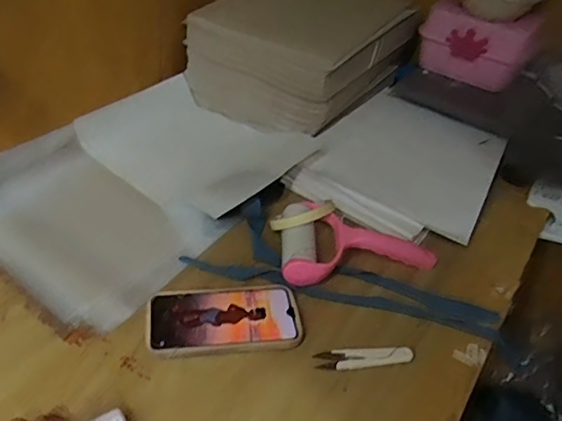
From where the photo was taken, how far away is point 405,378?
1.767ft

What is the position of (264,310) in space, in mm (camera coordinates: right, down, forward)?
(-18, 108, 563)

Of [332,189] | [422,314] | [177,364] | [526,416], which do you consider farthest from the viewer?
[526,416]

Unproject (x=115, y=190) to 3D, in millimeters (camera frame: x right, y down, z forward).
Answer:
(-227, -27, 700)

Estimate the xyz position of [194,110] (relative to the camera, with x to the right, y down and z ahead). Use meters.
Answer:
(-0.137, -0.158, 0.819)

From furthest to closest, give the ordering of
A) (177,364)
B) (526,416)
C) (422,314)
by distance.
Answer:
(526,416) → (422,314) → (177,364)

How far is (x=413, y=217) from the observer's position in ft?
2.259

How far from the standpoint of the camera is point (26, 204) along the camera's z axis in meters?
0.653

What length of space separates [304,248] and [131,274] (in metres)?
0.205

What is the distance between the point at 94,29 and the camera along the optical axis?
0.717m

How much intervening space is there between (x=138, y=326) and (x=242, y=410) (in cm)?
13.9

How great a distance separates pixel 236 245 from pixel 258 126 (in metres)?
0.273

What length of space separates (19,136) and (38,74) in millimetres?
85

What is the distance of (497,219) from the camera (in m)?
0.754

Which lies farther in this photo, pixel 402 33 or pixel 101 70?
pixel 402 33

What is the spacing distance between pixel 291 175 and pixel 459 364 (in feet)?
1.049

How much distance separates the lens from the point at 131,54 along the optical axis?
76.8 cm

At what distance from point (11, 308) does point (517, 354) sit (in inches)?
29.24

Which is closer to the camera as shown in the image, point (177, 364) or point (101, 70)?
point (177, 364)

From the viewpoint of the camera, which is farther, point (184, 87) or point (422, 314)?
point (184, 87)

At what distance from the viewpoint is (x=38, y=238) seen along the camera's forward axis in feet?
2.035

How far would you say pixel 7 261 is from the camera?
58.2 cm

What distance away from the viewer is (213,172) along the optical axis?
2.330ft
